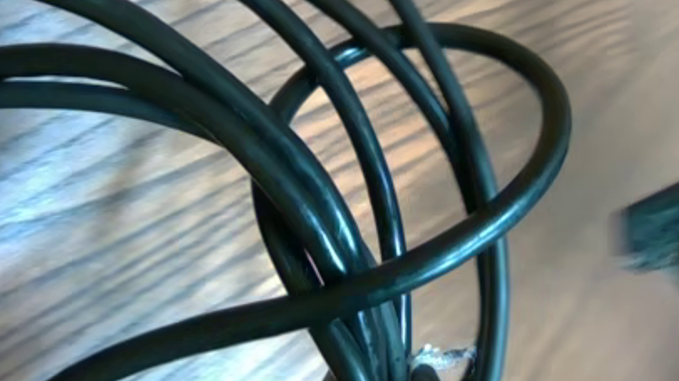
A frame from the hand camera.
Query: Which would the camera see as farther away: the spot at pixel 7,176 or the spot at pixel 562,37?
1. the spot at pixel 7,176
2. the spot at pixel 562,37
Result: 2
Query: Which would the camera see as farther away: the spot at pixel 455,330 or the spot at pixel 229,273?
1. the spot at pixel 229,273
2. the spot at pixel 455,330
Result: 2
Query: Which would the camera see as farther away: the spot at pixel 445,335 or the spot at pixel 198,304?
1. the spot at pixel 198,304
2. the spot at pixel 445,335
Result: 2
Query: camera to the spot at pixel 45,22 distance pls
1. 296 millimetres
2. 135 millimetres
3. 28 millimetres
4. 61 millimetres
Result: 2
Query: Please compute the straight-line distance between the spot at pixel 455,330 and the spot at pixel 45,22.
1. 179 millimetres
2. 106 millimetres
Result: 1
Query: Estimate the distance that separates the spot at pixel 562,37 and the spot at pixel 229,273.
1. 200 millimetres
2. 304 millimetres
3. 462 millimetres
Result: 1
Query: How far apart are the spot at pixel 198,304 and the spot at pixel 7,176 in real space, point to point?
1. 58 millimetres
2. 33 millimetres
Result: 1
